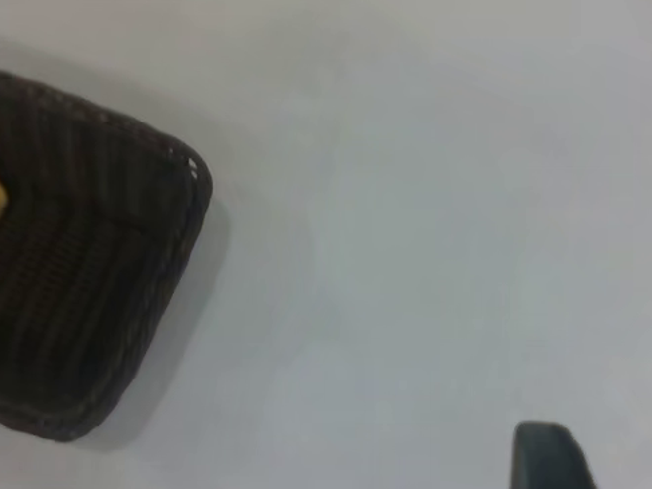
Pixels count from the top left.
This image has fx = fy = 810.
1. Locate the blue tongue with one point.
I can't see the blue tongue here.
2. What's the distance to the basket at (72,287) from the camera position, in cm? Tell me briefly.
That's 56.6 cm.
